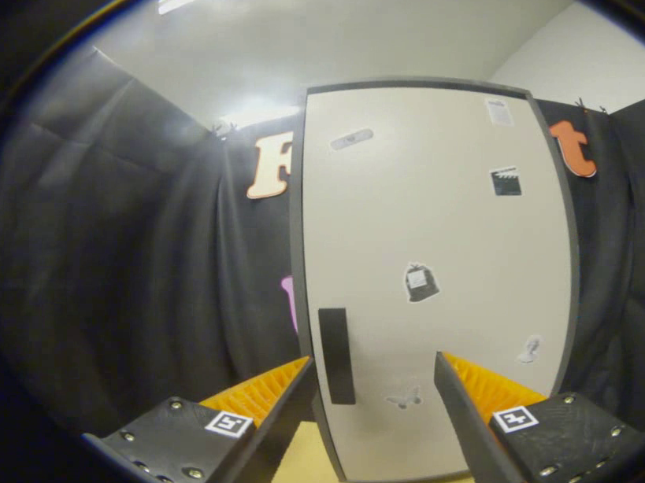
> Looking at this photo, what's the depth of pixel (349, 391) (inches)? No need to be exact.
11 in.
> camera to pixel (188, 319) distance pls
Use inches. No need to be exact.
32 in.
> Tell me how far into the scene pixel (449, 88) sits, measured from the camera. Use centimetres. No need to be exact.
29 cm.
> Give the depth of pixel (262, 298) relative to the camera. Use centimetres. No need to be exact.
92 cm.
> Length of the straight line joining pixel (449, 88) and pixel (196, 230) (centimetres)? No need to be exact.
97 cm.
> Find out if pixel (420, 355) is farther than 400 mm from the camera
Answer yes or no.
No.
